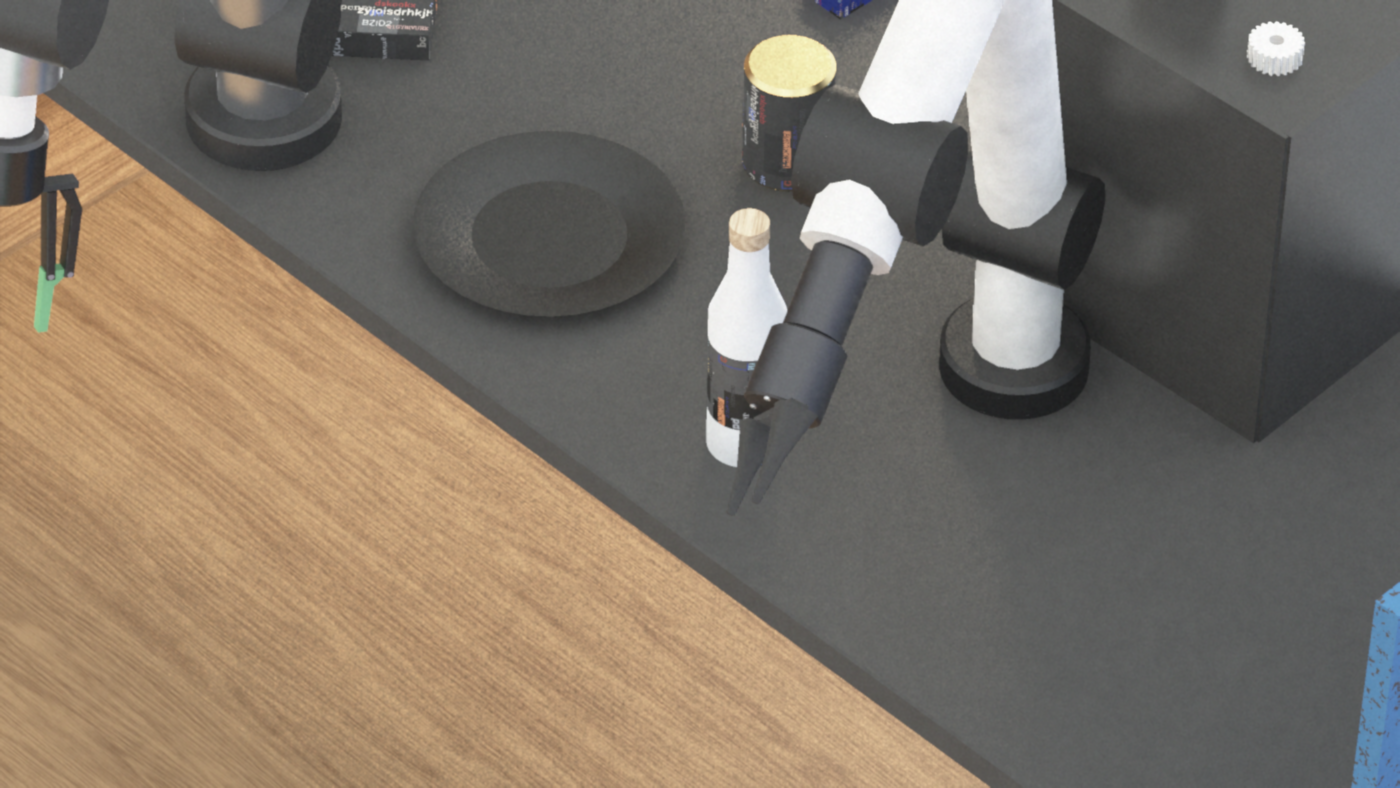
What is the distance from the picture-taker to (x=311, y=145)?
4865mm

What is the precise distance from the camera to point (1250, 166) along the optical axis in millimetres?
4480

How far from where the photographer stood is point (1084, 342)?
4685 millimetres

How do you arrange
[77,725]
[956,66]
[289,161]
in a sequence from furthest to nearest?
[77,725]
[289,161]
[956,66]

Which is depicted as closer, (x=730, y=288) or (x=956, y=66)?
(x=956, y=66)

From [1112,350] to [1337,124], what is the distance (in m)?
0.333

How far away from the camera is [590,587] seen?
559.4cm

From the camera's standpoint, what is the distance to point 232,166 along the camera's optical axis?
4866 millimetres

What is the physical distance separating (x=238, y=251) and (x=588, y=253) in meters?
1.177

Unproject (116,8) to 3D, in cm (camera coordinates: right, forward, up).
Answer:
(-48.8, 501.1, 32.2)

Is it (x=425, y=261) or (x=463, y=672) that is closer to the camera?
(x=425, y=261)

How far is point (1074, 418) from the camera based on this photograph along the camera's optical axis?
4674 mm

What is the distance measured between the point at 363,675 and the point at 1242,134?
1343mm

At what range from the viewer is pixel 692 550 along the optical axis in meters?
4.579

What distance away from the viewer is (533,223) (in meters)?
4.822

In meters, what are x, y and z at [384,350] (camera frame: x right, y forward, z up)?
(-0.306, 5.818, 0.042)

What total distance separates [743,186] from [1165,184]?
43.5 centimetres
